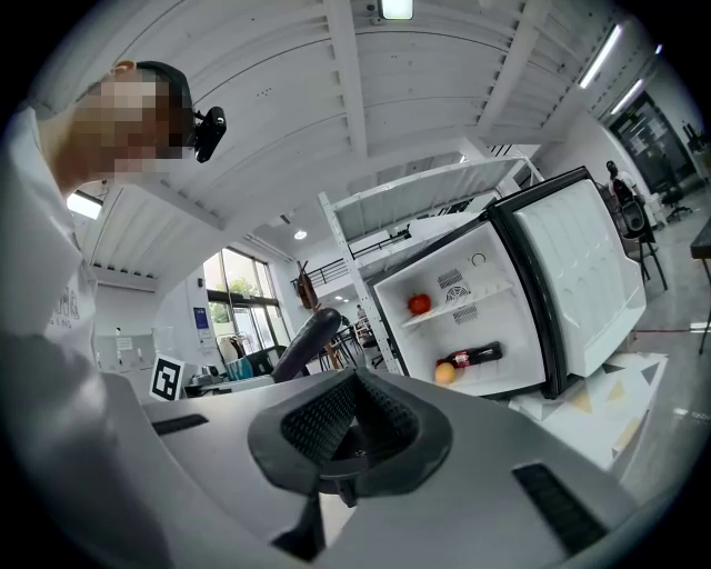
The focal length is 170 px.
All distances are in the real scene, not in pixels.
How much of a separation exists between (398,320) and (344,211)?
2.768 ft

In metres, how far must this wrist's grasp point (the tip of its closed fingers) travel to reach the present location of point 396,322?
0.460

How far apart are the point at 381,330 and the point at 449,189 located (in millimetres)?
1339

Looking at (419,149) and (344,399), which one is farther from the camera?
(419,149)

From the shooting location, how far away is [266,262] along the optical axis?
20.519 feet

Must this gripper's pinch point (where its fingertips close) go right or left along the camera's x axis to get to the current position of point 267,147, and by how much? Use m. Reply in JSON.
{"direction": "left", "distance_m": 0.825}

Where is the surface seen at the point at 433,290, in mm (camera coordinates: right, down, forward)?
(298, 21, 611)

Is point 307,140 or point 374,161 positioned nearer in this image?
point 307,140

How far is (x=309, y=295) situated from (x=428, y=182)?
3.978 feet

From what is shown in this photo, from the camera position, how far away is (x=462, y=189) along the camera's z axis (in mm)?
1319

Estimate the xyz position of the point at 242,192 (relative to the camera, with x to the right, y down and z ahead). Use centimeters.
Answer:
(-127.1, -103.5, 153.1)

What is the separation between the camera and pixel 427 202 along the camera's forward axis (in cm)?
137.8

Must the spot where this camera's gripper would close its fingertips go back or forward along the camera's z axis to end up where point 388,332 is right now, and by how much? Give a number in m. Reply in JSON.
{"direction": "forward", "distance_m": 0.421}

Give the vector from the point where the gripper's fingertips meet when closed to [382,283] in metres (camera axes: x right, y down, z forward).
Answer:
(0.092, -0.057, 0.425)

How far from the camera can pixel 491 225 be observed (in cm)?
30.6

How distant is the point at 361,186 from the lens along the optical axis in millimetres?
4075

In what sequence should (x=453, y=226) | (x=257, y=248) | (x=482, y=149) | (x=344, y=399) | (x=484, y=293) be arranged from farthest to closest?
1. (x=257, y=248)
2. (x=482, y=149)
3. (x=453, y=226)
4. (x=484, y=293)
5. (x=344, y=399)

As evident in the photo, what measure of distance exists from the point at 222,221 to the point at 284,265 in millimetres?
5402

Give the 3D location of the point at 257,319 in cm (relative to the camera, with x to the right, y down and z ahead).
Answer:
(-303.9, 105.7, 466.5)

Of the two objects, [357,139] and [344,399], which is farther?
[357,139]

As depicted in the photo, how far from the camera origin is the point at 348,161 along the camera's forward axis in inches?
64.68

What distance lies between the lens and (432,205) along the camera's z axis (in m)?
1.458

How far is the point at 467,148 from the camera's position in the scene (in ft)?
4.975

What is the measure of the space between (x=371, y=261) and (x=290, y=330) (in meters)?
5.824

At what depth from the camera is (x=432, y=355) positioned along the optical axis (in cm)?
60.0

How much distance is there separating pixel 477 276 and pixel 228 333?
4.803 m

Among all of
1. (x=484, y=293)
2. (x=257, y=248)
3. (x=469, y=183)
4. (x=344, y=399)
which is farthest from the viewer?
(x=257, y=248)
